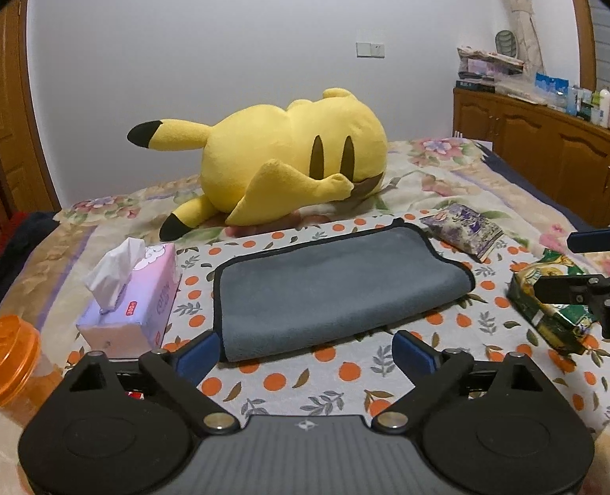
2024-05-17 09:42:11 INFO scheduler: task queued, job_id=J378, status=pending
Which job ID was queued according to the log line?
J378
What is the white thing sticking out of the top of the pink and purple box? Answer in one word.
Tissue
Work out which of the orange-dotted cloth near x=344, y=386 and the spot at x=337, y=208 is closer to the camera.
orange-dotted cloth near x=344, y=386
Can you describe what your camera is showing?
Behind a black gripper, a grey cloth lies on an orange-dotted sheet on a bed, with a large yellow plush toy, a tissue box and some snack packets around it.
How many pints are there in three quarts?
There are six pints in three quarts.
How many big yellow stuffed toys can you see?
Just one
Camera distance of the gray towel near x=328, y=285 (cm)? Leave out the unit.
34.4
